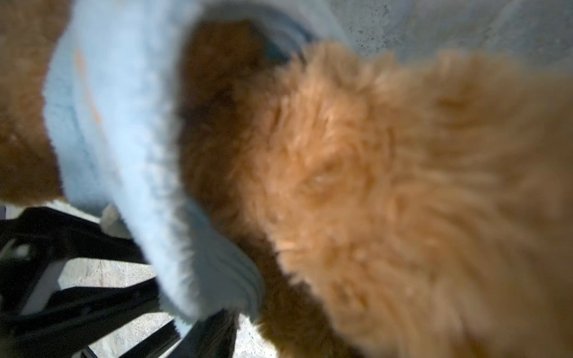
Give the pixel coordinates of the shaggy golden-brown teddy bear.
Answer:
(372, 186)

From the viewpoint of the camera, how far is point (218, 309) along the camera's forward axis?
0.07 metres

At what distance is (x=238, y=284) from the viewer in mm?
69

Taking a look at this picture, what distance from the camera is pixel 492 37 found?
3.63 inches

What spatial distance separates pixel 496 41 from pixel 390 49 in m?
0.04

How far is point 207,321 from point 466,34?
0.16 metres

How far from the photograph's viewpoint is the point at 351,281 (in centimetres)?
6.1

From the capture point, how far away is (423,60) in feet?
0.34

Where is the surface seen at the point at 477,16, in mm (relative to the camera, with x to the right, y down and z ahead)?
(86, -71, 94)

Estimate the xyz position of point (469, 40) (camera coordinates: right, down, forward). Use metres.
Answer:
(0.083, -0.060, 0.096)

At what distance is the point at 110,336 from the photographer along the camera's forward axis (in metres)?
0.25

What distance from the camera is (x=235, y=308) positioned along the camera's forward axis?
7.0 cm

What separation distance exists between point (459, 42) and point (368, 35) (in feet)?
0.14

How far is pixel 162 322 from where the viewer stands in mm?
202
